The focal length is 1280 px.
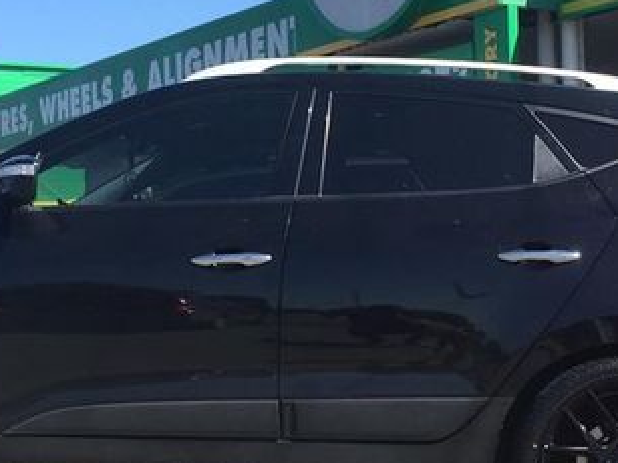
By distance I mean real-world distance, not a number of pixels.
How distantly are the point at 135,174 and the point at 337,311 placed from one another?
1.03 meters

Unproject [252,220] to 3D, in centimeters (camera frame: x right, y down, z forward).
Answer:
(-22, -4, 504)

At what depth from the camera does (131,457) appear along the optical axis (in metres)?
5.03

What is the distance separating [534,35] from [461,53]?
0.95 metres

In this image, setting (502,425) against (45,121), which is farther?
(45,121)

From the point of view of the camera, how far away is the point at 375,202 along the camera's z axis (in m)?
5.03

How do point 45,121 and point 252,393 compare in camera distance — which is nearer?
point 252,393

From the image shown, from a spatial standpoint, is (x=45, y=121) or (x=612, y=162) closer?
(x=612, y=162)

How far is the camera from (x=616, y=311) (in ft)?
15.6

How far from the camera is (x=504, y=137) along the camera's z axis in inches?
201

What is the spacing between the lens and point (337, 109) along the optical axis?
521 centimetres

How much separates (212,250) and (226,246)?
0.19 ft

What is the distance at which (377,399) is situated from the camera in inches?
192

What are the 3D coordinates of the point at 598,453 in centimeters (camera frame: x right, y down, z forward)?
(110, 84, 482)

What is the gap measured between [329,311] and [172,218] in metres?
0.74

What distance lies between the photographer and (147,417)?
4.99 m

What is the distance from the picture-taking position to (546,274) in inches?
190

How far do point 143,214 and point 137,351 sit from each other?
0.56 metres

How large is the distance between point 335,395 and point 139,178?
3.96 feet

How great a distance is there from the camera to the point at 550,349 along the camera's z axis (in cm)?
481

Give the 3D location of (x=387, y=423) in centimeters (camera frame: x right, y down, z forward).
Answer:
(30, 74, 489)
